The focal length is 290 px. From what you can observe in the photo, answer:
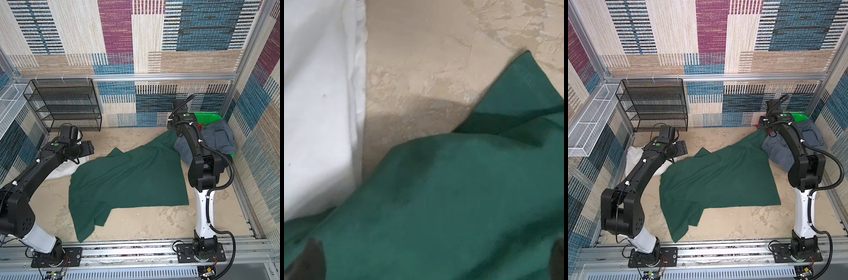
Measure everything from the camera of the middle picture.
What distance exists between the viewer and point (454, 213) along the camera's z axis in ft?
0.805

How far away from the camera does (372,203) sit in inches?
8.67

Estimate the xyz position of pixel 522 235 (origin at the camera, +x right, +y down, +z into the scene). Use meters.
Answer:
(0.088, 0.076, 0.264)

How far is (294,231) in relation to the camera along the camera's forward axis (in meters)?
0.218

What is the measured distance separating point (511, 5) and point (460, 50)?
81mm

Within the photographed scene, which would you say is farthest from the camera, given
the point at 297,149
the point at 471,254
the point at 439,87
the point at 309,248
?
the point at 439,87

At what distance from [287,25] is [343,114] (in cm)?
8.7

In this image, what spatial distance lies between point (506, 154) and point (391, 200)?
0.107 metres

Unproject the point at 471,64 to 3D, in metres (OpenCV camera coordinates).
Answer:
(0.049, -0.074, 0.285)

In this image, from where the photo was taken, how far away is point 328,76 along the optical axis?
22.3cm

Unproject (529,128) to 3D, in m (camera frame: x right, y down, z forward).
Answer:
(0.103, -0.012, 0.276)

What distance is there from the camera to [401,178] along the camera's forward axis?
0.231 meters

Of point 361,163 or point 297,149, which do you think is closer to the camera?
point 297,149

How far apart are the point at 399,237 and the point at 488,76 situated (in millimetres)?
165

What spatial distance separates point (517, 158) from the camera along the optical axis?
0.851ft

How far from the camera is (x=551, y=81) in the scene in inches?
11.84

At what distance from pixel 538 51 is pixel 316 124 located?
9.30 inches

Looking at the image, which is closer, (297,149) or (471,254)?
(297,149)

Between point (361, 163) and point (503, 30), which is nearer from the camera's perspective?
point (361, 163)

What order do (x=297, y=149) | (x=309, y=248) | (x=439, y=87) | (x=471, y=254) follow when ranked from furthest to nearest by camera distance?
(x=439, y=87)
(x=471, y=254)
(x=297, y=149)
(x=309, y=248)

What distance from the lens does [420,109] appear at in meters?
0.275

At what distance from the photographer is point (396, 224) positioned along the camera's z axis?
0.743 feet

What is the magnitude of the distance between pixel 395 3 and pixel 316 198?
0.182m
